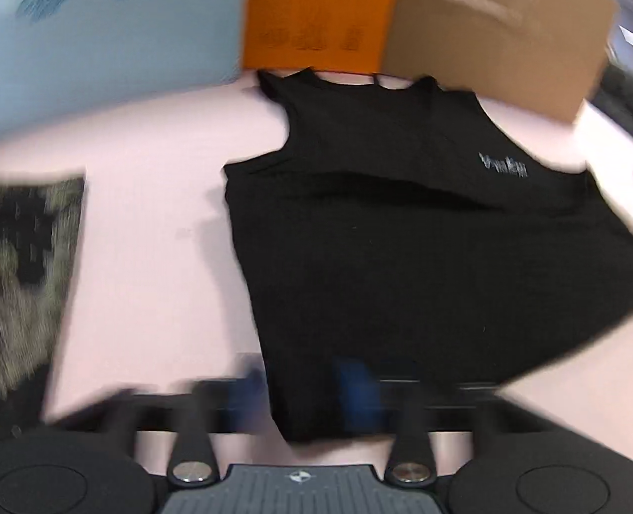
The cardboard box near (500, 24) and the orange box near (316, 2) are 28.3 centimeters apart.
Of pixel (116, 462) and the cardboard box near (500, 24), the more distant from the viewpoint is the cardboard box near (500, 24).
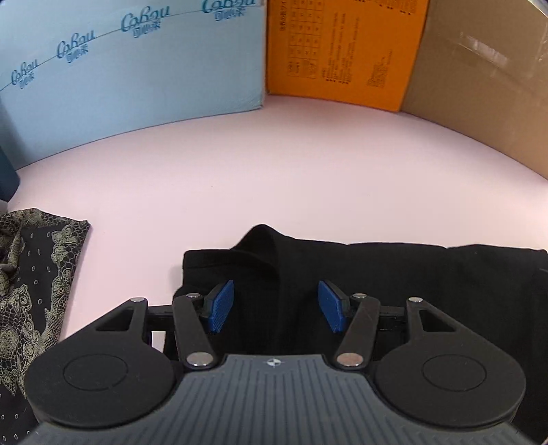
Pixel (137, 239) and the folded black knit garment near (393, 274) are 20.0 centimeters apart.
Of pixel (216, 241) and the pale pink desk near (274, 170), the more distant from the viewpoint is the pale pink desk near (274, 170).
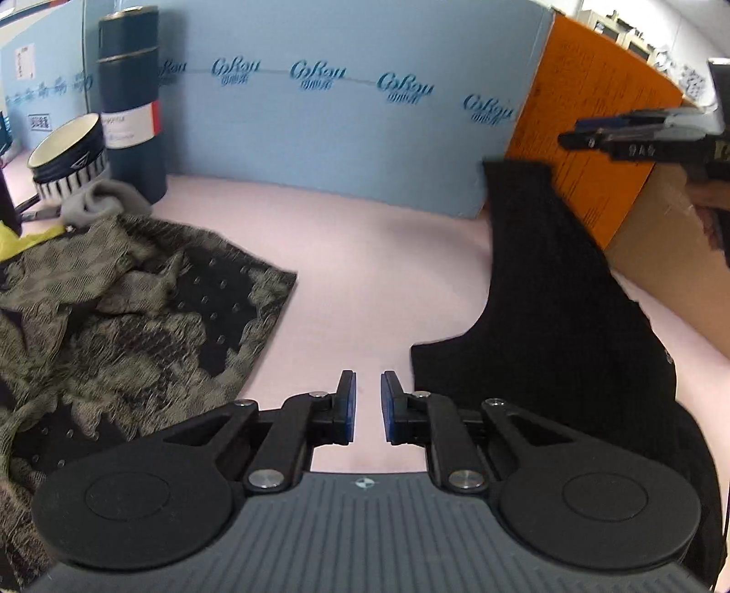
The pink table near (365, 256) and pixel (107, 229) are 23.1 centimeters apart.
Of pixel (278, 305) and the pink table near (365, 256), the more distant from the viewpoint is the pink table near (365, 256).
